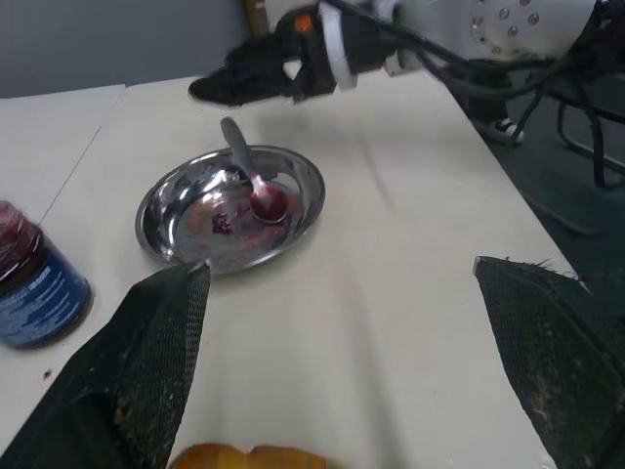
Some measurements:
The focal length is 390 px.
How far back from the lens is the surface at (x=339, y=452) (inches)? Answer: roughly 7.1in
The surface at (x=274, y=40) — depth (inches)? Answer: roughly 10.5in
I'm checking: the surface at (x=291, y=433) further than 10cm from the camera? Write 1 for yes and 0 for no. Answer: 1
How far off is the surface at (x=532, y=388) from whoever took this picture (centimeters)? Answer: roughly 7.8cm
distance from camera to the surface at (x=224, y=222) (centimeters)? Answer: roughly 29.7cm
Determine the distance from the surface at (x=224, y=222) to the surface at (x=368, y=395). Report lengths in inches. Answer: roughly 6.5in
